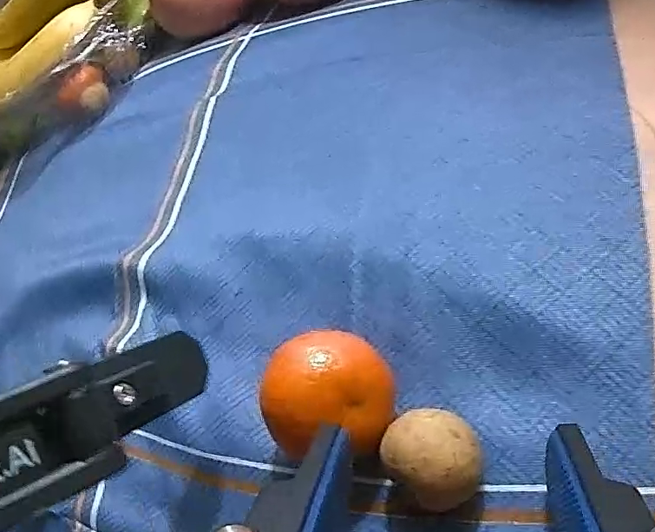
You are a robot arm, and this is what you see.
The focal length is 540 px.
pixel (269, 390) depth:
13.7 centimeters.
pixel (412, 96)-pixel (500, 172) closer to camera:
Pixel (500, 172).
pixel (459, 58) depth:
20.8 centimeters.
dist pixel (277, 308) to pixel (412, 96):
10.0 centimeters.
pixel (155, 351) z distance from camera:
13.6 centimeters.
